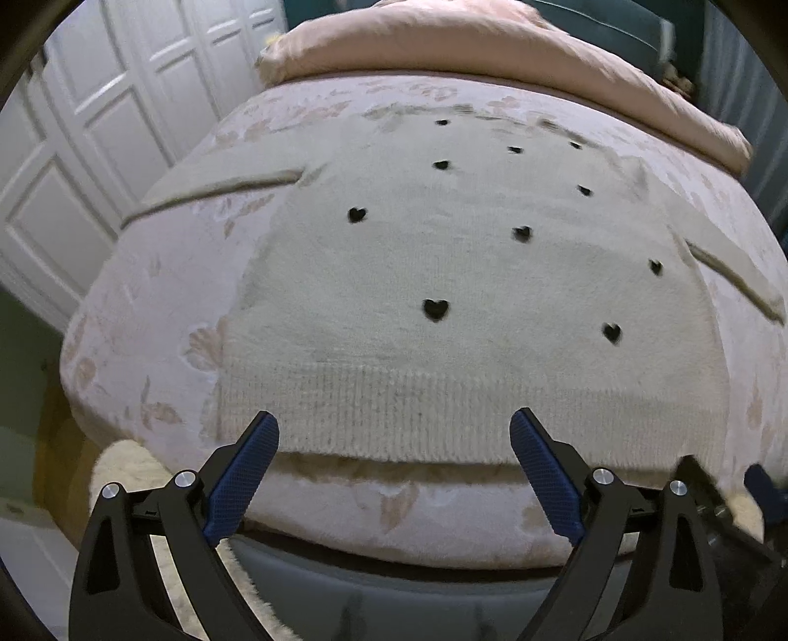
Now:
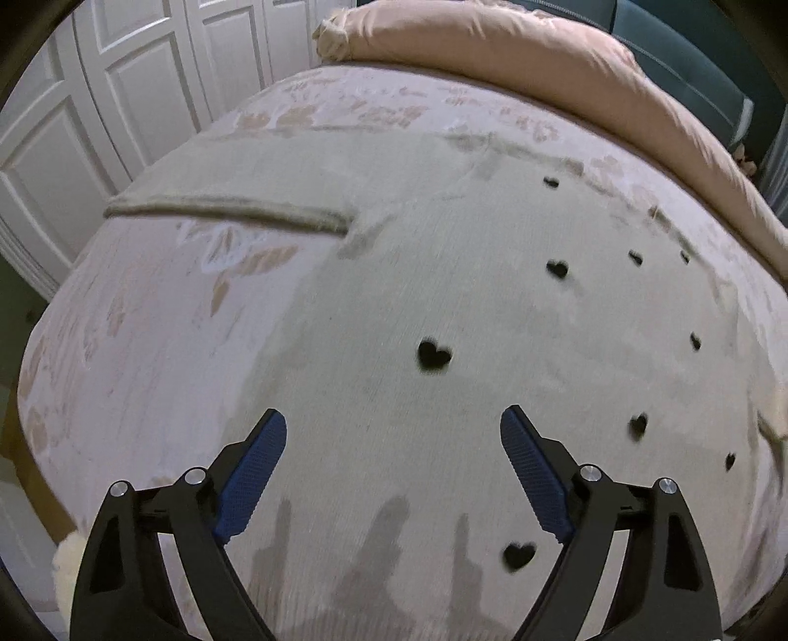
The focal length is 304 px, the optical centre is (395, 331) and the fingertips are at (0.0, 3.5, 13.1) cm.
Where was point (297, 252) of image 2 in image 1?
[274, 196]
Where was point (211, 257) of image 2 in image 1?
[220, 213]
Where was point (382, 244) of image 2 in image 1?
[323, 177]
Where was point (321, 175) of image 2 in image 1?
[279, 156]
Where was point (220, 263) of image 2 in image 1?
[227, 214]
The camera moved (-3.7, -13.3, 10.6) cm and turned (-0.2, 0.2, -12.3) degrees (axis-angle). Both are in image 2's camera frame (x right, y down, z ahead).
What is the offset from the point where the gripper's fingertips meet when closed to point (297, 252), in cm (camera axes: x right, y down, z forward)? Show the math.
Match in image 1: (274, 196)
Lens distortion: too large to triangulate
Depth by eye ~ 21.0 cm
Right of the camera ~ -7.2 cm
Down from the camera ~ -5.8 cm
Offset = (right, down, depth) - fingertips = (-7.2, -5.8, 21.0) - (0.0, 3.5, 13.1) = (-7.2, -9.3, 7.9) cm
Between the fingers? no
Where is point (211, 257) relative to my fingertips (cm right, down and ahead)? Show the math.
Match in image 1: (220, 213)
Lens distortion: too large to triangulate
Depth by eye ~ 20.5 cm
Right of the camera ~ -14.7 cm
Down from the camera ~ -5.9 cm
Offset = (right, down, depth) - fingertips = (-14.7, -5.9, 20.5) - (0.0, 3.5, 13.1) = (-14.7, -9.4, 7.4) cm
Between the fingers? no
